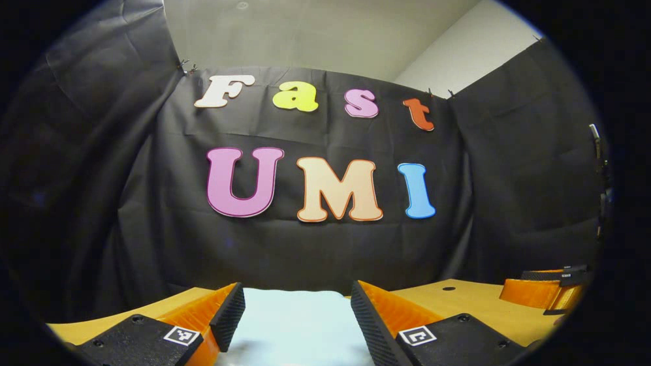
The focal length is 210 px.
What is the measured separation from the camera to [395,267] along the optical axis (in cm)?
69.4

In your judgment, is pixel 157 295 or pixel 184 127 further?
pixel 184 127

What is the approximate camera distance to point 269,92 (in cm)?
83.7

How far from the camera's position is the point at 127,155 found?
576 mm

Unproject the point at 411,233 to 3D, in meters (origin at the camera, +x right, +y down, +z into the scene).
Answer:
(0.334, 0.214, 0.734)

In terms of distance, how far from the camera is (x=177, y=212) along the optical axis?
2.020ft

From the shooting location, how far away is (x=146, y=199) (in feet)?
1.955

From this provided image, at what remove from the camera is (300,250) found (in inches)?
25.83

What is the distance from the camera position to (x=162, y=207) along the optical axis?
0.611m

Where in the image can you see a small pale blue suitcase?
(294, 342)

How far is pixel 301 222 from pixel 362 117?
562 millimetres

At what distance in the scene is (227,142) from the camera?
2.392 feet

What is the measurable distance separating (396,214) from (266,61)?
2.298 meters

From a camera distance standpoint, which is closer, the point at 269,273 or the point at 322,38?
the point at 269,273

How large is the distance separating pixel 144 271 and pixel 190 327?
0.830m

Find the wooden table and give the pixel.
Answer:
(471, 302)

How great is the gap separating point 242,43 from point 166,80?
1377 millimetres

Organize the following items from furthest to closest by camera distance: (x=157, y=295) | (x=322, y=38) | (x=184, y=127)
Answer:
(x=322, y=38), (x=184, y=127), (x=157, y=295)

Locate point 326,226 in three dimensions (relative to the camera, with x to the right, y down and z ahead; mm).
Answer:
(6, 167, 692)
